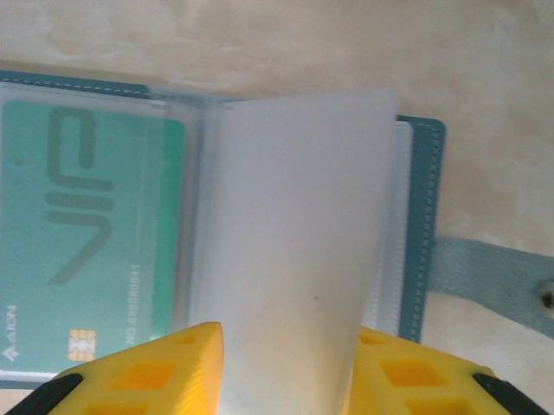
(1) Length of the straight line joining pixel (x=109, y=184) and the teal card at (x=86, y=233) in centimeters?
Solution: 1.7 cm
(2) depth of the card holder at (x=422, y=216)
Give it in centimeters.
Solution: 11.9 cm
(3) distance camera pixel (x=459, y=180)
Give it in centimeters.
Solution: 12.6 cm
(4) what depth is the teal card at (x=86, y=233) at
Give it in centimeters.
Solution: 10.6 cm
